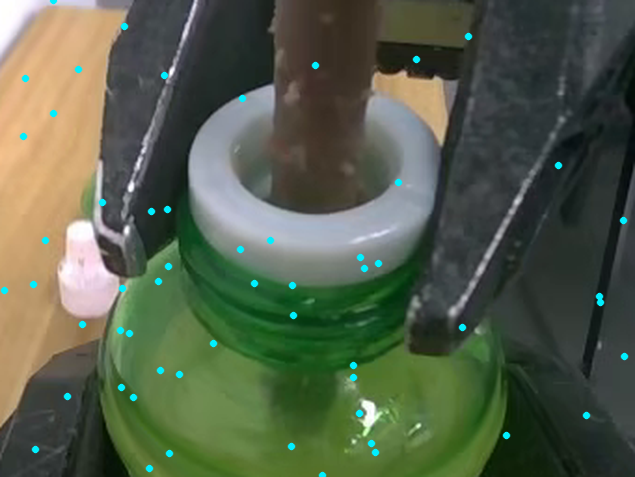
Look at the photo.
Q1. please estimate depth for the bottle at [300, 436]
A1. About 2.5 in

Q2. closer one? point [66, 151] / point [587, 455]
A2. Point [587, 455]

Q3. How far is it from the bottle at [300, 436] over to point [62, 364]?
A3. About 1.1 in

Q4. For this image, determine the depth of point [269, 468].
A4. About 2.5 in

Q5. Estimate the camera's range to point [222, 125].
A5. About 2.5 in

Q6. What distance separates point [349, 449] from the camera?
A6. About 2.5 in

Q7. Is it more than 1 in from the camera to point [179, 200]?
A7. Yes

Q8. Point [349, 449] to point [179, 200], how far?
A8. About 1.1 in

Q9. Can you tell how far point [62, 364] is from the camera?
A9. About 2.9 in

